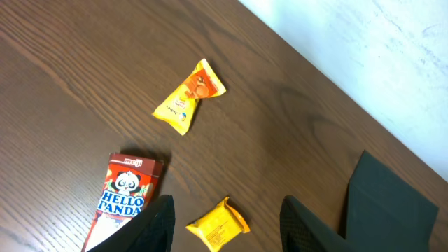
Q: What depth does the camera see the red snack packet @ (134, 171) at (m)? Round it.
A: Roughly 0.31 m.
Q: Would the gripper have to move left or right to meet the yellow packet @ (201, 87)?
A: Left.
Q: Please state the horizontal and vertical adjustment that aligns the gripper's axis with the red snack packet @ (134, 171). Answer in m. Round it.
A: 0.13 m to the left; 0.12 m down.
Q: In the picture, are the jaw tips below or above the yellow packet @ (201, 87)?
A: Below.
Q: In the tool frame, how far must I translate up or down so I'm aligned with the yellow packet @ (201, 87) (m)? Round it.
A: 0.04 m down.
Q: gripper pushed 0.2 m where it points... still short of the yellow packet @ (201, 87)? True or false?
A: True.
